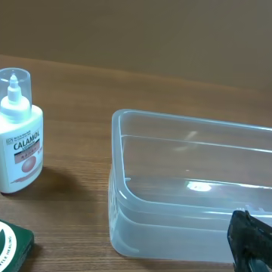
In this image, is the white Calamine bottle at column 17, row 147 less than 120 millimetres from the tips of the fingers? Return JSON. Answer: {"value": false}
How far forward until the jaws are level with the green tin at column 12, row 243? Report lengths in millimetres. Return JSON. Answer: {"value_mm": 78}
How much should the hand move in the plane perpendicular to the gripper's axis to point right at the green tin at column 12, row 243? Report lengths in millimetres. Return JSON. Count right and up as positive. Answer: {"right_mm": -86, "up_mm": -104}
